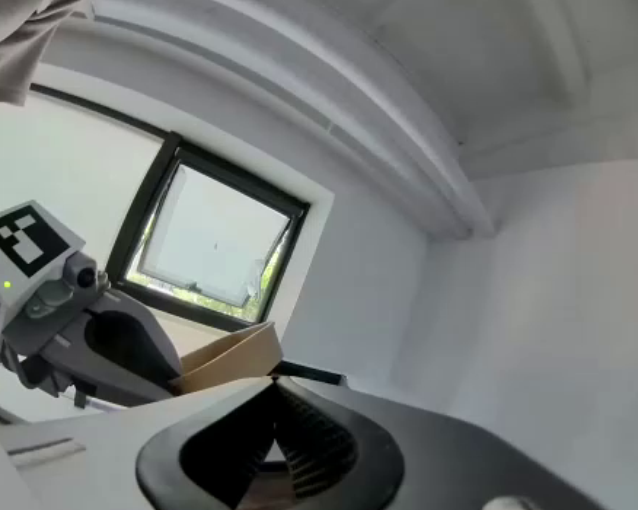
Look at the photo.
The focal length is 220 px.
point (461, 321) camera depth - 1306 mm.
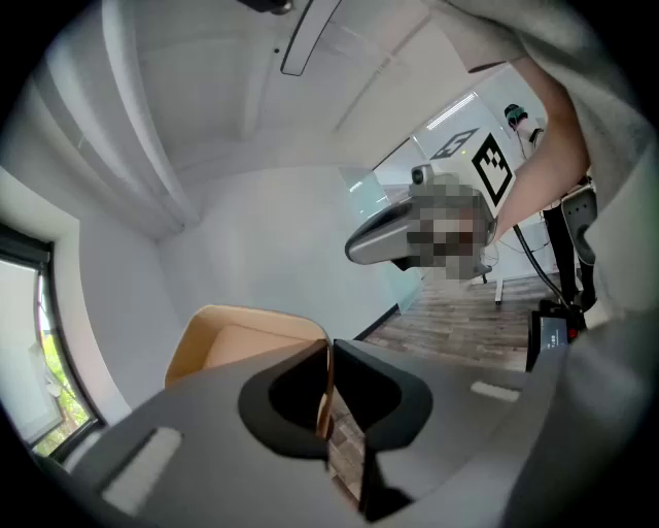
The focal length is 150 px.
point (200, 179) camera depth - 1240 mm.
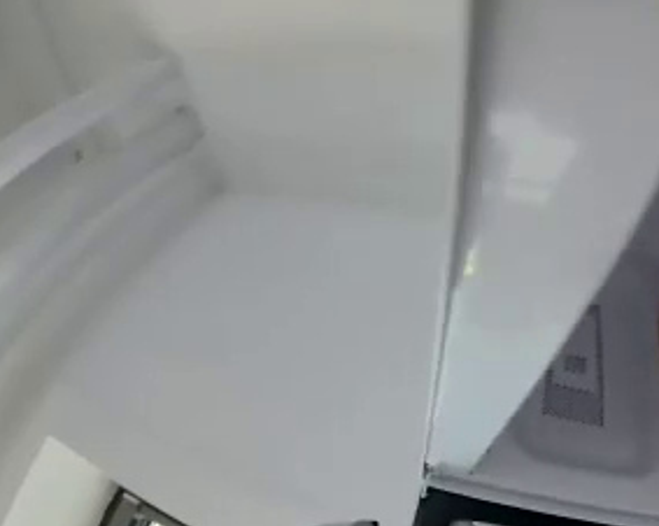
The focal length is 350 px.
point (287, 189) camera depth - 1308 mm.
